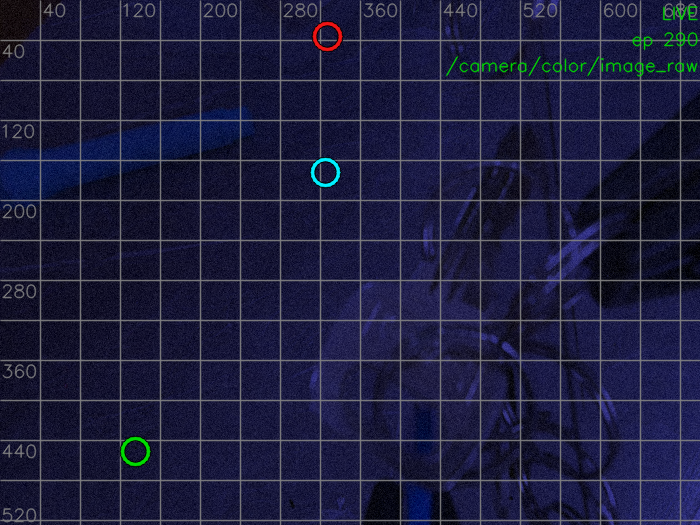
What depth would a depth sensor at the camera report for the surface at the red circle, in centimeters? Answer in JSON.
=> {"answer_cm": 51.2}
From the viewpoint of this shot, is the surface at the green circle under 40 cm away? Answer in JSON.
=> {"answer": false}
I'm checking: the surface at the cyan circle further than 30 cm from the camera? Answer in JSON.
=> {"answer": true}
